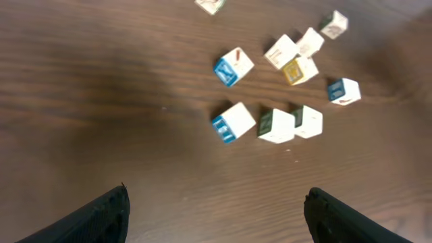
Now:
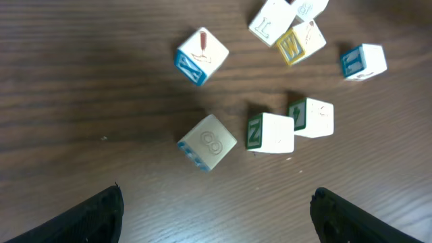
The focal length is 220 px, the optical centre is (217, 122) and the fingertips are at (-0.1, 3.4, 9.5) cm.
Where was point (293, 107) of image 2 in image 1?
[293, 112]
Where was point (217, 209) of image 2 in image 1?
[234, 175]
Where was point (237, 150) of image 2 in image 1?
[251, 136]
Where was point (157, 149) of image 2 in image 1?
[197, 123]
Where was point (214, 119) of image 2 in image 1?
[242, 105]
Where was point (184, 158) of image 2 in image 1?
[214, 134]
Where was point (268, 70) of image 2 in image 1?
[276, 86]
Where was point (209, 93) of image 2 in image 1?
[235, 93]
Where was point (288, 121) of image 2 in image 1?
[291, 118]
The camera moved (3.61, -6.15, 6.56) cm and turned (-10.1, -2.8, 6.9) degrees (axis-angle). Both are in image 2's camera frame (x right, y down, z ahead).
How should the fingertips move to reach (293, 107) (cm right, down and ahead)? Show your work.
Match in image 1: (293, 112)
Lens distortion: small
With the camera's turn undone = (293, 112) rotated by (10.1, 2.8, -6.9) degrees = (303, 62)
Parallax in y = 62 − 107 = -45 px
Pixels from centre = 62 − 122 = -60 px
Depth = (focal length × move down − pixels from centre × move ahead) / parallax = (220 × (-6.15) − (-60) × 6.56) / (-45) = (-1353 − (-393.6)) / (-45) = -959.4 / (-45) = 21.3 cm
Right of the camera = (x − centre x) × depth / focal length = (293 − 217) × 21.3 / 220 = 7.4 cm
Down from the camera = (y − centre y) × depth / focal length = (107 − 122) × 21.3 / 220 = -1.5 cm
From the fingertips = (right, down, depth) − fingertips = (7.4, -1.5, 21.3) − (-0.1, 3.4, 9.5) = (7.5, -4.9, 11.8) cm
Between the fingers? no
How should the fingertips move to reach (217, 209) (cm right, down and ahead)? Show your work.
Match in image 1: (234, 175)
Lens distortion: small
With the camera's turn undone = (234, 175) rotated by (10.1, 2.8, -6.9) degrees = (248, 133)
Parallax in y = 133 − 209 = -76 px
Pixels from centre = 133 − 122 = 11 px
Depth = (focal length × move down − pixels from centre × move ahead) / parallax = (220 × (-6.15) − 11 × 6.56) / (-76) = (-1353 − 72.16) / (-76) = -1425.16 / (-76) = 18.8 cm
Right of the camera = (x − centre x) × depth / focal length = (217 − 217) × 18.8 / 220 = 0.0 cm
Down from the camera = (y − centre y) × depth / focal length = (209 − 122) × 18.8 / 220 = 7.4 cm
From the fingertips = (right, down, depth) − fingertips = (0.0, 7.4, 18.8) − (-0.1, 3.4, 9.5) = (0.1, 4.0, 9.3) cm
Between the fingers? no
